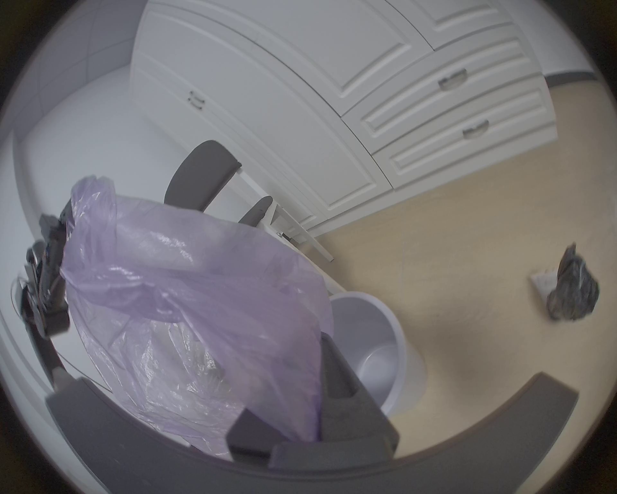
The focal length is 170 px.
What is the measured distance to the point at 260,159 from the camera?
770 millimetres

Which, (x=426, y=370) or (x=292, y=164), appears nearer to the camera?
(x=426, y=370)

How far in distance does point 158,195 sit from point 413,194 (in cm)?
139.6

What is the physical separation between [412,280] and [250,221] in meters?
0.47

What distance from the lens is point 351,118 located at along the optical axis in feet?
1.62

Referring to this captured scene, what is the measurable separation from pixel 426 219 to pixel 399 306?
1.092 feet

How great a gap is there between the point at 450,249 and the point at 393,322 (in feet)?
1.25

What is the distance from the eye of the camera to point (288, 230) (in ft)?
3.84

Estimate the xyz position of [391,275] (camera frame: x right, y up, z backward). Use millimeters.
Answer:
(271, -92, -510)

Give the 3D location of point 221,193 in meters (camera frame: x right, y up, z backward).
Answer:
(-0.572, 0.353, -0.983)

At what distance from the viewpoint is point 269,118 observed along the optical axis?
0.58m

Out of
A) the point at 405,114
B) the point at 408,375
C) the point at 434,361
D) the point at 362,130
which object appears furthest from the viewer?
the point at 362,130

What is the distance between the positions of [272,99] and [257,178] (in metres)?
0.43

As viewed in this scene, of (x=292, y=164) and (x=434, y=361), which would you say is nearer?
(x=434, y=361)

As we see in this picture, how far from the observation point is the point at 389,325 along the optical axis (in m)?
0.20

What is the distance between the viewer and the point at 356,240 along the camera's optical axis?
30.74 inches

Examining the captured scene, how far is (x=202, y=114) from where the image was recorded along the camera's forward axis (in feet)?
2.03

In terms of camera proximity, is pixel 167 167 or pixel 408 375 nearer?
pixel 408 375

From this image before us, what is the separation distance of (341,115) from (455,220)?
0.53 metres

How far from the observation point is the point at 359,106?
45.0 centimetres

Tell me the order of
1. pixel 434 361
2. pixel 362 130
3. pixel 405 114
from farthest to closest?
pixel 362 130 > pixel 405 114 > pixel 434 361

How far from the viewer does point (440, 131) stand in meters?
0.40

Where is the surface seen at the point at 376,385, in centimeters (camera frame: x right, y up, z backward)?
(16.2, -32.8, -31.1)
